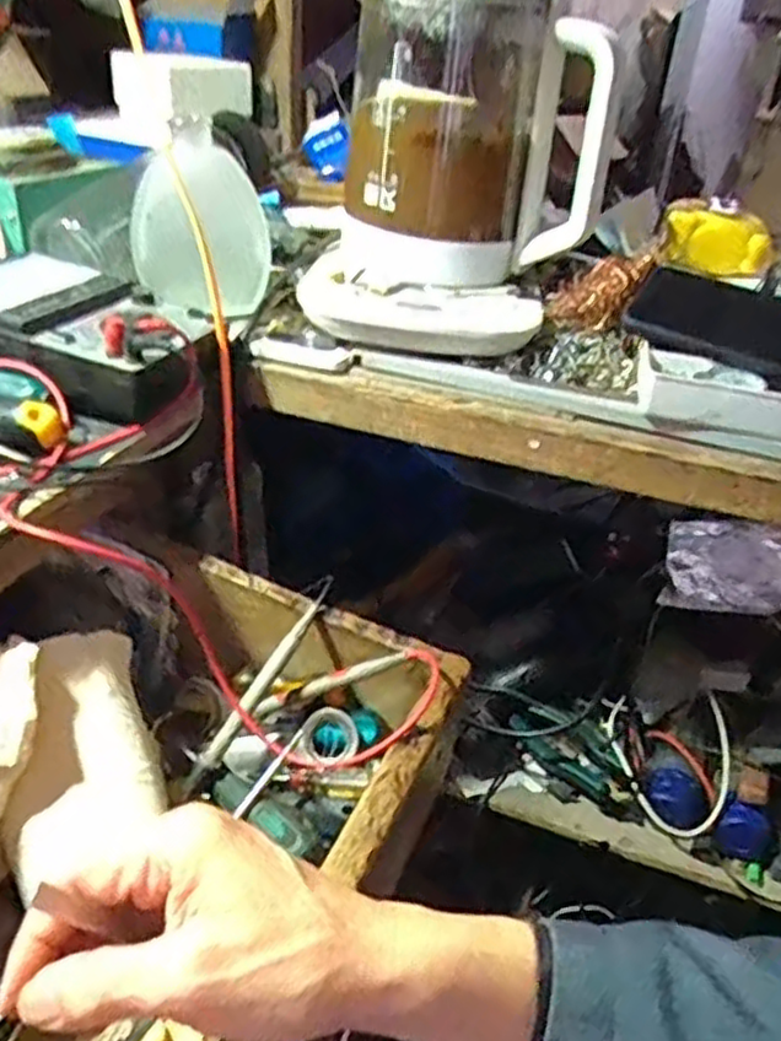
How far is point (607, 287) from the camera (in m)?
0.56
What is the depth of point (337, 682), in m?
0.50
